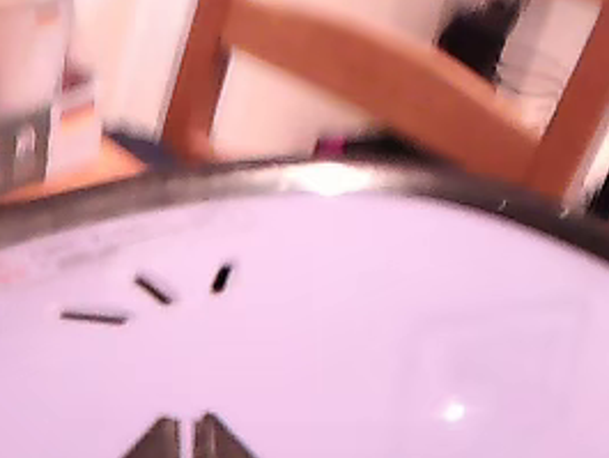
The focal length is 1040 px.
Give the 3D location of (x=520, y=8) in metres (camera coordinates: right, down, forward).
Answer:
(0.279, -0.291, 1.424)

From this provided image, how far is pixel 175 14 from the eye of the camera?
38.25 inches

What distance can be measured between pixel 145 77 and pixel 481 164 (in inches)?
14.50

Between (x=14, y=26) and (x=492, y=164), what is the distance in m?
0.366

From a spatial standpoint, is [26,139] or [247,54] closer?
[26,139]

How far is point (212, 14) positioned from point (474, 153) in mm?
256

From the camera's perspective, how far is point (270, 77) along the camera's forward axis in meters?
1.104

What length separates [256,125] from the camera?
3.707 feet

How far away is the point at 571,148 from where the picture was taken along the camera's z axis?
0.722m

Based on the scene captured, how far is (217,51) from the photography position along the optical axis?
2.899ft

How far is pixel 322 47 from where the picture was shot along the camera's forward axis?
83.2cm

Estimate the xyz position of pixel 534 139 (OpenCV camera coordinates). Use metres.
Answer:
(0.152, -0.061, 0.733)

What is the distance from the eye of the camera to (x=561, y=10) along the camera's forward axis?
4.875 ft

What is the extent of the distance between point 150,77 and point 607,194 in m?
0.447

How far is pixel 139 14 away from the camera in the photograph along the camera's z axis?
0.934 meters

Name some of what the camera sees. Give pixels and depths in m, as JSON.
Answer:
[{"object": "wooden chair", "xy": [435, 5], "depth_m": 1.318}]
